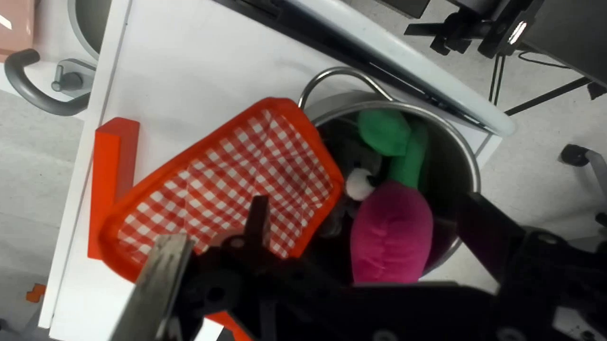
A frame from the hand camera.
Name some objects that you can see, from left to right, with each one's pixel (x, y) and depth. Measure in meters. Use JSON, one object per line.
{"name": "orange block", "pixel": [38, 290], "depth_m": 1.298}
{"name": "orange block", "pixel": [115, 148], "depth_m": 0.201}
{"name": "red checkered fabric basket", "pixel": [271, 148], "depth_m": 0.161}
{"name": "pink plush toy", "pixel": [391, 239], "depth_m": 0.182}
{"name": "metal pot", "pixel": [453, 171], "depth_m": 0.205}

